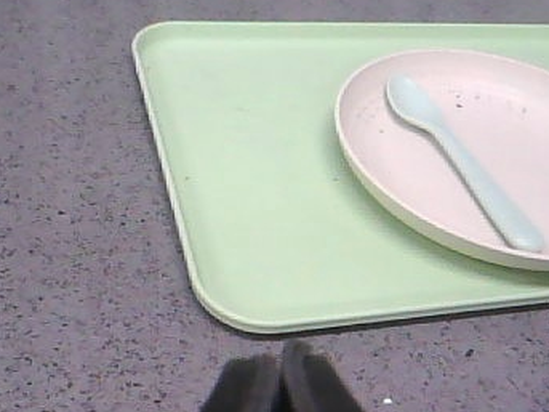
### How far away from the viewer does the spot at pixel (511, 199) sit?
A. 29 cm
B. 46 cm
B.

### How far away from the viewer does the spot at pixel (541, 72) sit?
A. 53 cm
B. 28 cm
A.

### How far away from the viewer does the spot at pixel (279, 316) sit?
A. 16 cm
B. 37 cm
C. 10 cm
D. 24 cm
B.

### How far away from the viewer does the spot at pixel (544, 329) sit?
A. 19 cm
B. 39 cm
B.

### How far away from the viewer does the spot at pixel (370, 409) sit?
A. 116 cm
B. 34 cm
C. 18 cm
D. 63 cm
B.

### How far away from the viewer does the spot at pixel (47, 77) sit?
A. 141 cm
B. 240 cm
C. 49 cm
D. 83 cm
C.

### What depth does the camera see the spot at pixel (13, 223) at?
A. 12 cm
B. 70 cm
C. 39 cm
D. 22 cm
C.

